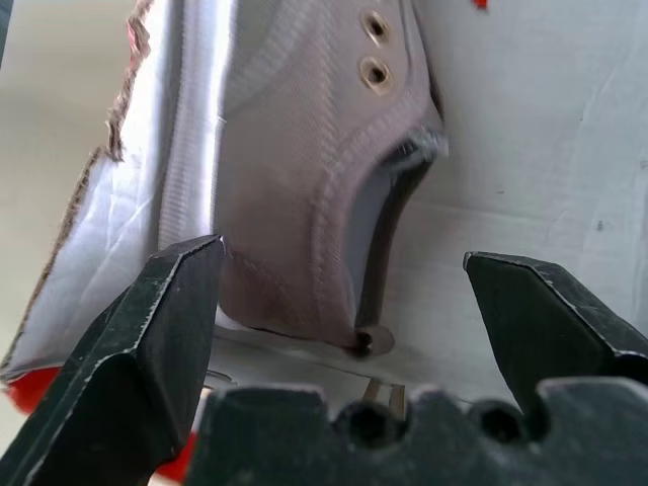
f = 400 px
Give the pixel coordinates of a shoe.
(313, 204)
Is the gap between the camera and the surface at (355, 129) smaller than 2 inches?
no
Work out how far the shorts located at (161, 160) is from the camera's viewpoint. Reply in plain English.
I don't see any shorts in this image.
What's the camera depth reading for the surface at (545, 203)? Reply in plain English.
I'd estimate 5.3 inches.
